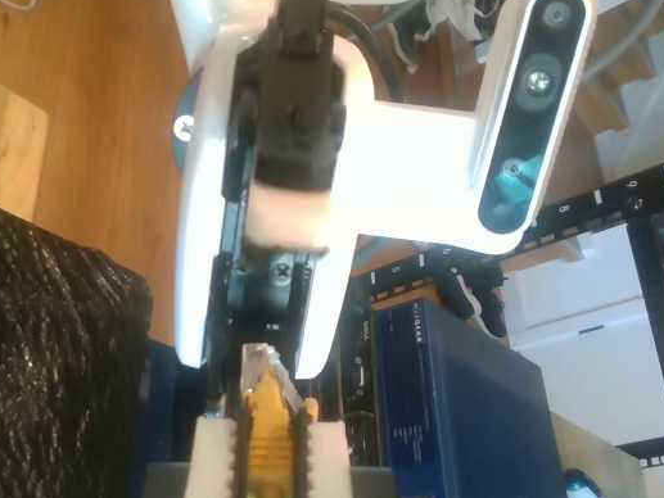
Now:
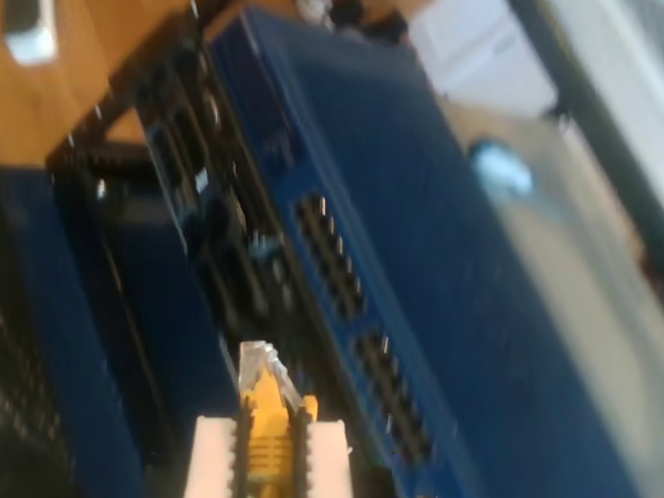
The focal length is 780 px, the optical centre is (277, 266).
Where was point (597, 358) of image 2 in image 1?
out of view
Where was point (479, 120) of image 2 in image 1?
[578, 443]
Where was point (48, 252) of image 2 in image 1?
[155, 431]
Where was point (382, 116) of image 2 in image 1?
[505, 432]
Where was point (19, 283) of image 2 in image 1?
[128, 462]
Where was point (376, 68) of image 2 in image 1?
[510, 382]
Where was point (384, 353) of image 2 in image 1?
out of view
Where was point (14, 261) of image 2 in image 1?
[132, 440]
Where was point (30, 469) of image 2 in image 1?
out of view
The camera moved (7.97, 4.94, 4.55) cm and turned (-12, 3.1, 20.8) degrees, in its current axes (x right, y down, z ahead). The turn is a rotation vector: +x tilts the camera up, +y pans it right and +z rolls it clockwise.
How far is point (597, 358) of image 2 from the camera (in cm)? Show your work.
Match in image 1: out of view, so can't triangulate
Depth by eye ≈ 74.2 cm
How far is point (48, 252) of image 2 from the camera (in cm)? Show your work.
Match in image 1: (155, 431)
Lens distortion: small
Corrected for the turn = (155, 431) rotated by (12, -3.1, -20.8) degrees = (153, 309)
Disparity in x = 153 - 48 = 105 px
Pixels from centre = 153 - 277 = -124 px
Depth = (focal length · move right - pixels from centre · move ahead) / disparity = (780 · 7.97 - (-124) · 4.55) / 105 = (6216.6 - (-564.2)) / 105 = 6780.8 / 105 = 64.6 cm
